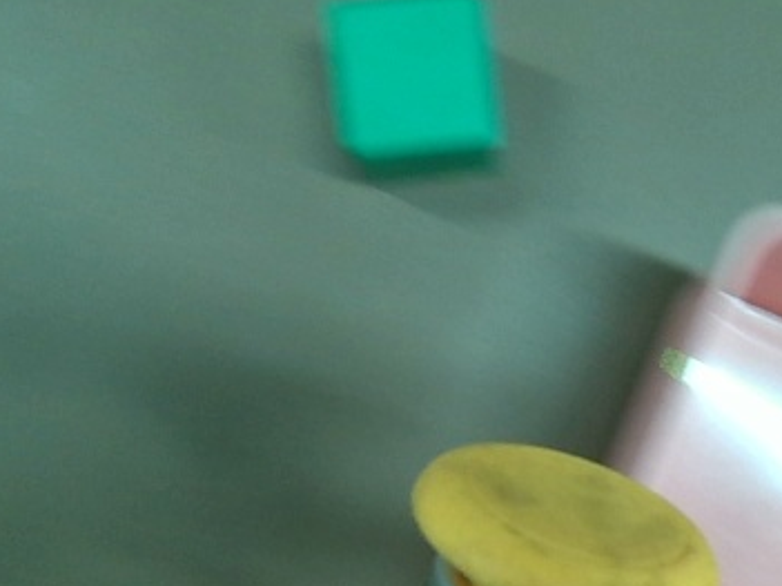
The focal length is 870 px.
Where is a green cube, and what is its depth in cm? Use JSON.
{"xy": [411, 54], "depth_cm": 27.8}
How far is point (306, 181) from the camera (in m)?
0.328
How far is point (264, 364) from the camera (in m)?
0.333
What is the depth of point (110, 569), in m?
0.337
